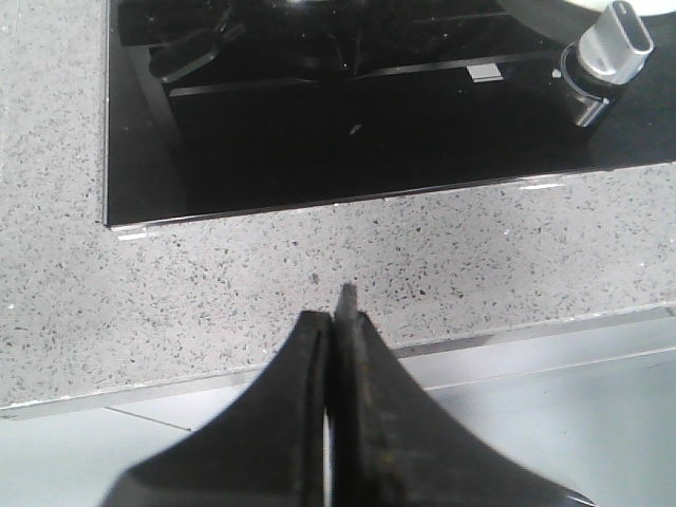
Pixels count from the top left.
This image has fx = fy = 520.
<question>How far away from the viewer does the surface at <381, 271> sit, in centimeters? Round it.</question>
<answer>~28 centimetres</answer>
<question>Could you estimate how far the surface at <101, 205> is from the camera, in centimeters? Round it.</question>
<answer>~29 centimetres</answer>
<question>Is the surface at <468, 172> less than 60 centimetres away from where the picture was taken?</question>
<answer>yes</answer>
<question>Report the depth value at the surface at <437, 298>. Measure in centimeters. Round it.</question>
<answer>~28 centimetres</answer>
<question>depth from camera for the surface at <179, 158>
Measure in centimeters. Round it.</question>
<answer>~30 centimetres</answer>
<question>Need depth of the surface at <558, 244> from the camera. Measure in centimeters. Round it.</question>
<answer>~29 centimetres</answer>
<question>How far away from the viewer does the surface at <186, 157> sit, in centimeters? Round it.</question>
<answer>~30 centimetres</answer>
